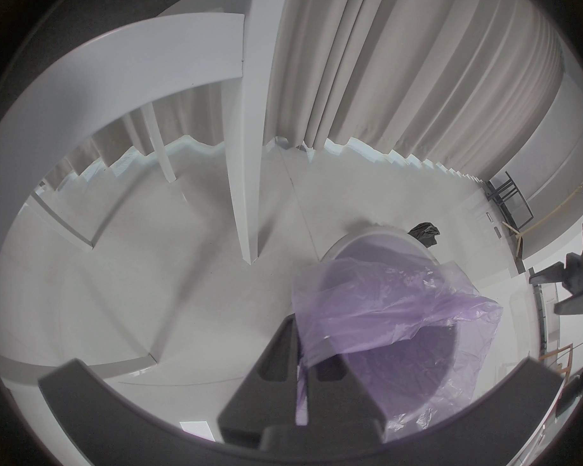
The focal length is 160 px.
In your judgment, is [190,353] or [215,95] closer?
[190,353]

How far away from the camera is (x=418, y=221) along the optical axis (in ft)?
1.923

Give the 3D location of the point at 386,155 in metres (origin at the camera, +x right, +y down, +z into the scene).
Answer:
(0.542, -0.448, 0.804)

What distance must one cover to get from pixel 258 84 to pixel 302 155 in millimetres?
580

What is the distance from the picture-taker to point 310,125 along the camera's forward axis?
53.2 centimetres

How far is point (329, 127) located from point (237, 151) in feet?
1.822

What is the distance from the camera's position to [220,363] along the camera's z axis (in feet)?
0.870

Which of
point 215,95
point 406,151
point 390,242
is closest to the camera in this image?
point 390,242

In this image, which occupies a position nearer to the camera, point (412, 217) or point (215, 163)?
point (215, 163)

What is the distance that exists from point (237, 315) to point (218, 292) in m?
0.065

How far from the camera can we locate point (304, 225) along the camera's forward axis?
0.463 meters

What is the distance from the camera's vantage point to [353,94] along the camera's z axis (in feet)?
1.558

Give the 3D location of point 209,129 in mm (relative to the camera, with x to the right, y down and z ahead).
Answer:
(-279, -350, 466)

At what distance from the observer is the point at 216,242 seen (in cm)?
38.8

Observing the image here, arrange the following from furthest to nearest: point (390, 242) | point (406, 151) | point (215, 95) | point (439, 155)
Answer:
point (439, 155)
point (406, 151)
point (215, 95)
point (390, 242)

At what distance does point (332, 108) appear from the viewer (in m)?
0.465

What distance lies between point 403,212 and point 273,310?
611mm

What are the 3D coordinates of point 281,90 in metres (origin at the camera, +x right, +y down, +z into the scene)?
(-0.039, -0.483, 0.446)

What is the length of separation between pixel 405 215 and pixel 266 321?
631mm

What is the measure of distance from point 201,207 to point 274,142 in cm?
41.3

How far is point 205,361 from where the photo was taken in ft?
0.851

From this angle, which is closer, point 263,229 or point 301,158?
point 263,229

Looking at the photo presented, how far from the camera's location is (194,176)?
47.2 centimetres
